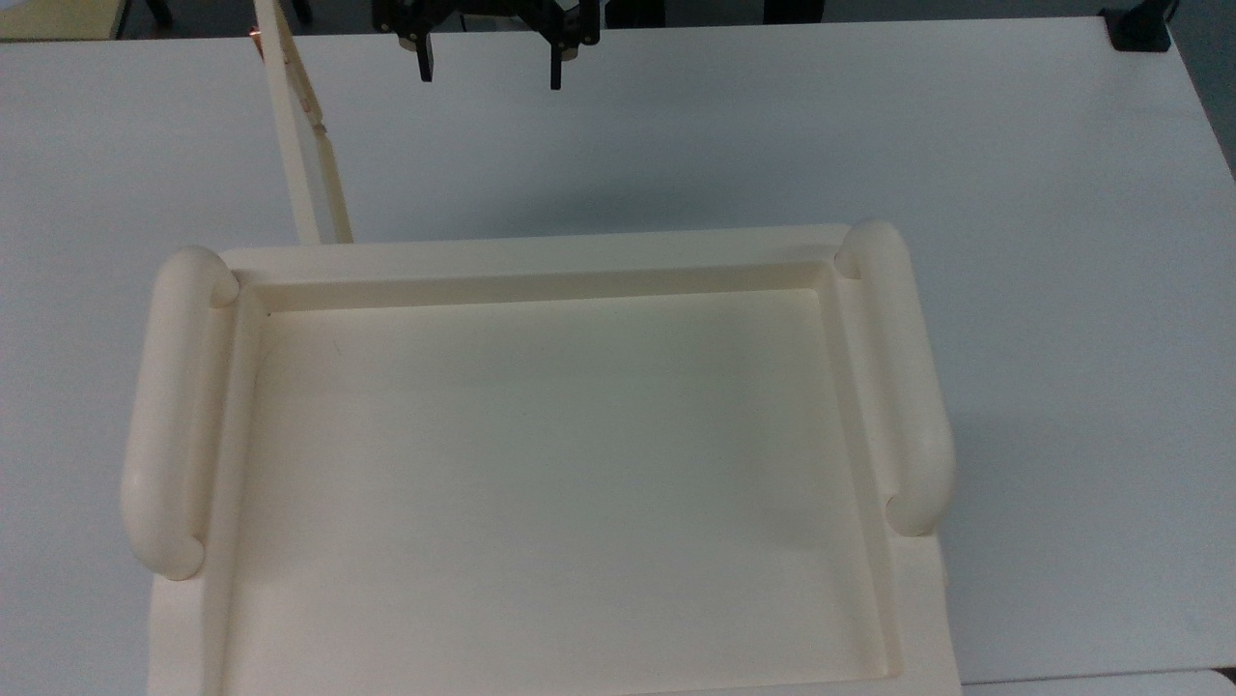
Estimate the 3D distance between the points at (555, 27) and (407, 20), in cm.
10.0
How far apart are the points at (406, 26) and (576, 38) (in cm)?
11.7
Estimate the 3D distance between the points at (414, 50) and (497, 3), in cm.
7.7
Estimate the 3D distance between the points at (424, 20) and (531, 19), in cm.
7.3
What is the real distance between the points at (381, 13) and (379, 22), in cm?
0.8
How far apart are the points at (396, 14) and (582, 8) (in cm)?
12.7
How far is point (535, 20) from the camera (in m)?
0.573
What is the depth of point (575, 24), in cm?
59.4
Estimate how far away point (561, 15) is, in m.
0.600
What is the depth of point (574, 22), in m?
0.596
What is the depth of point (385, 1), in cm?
56.5
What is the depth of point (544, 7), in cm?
57.9
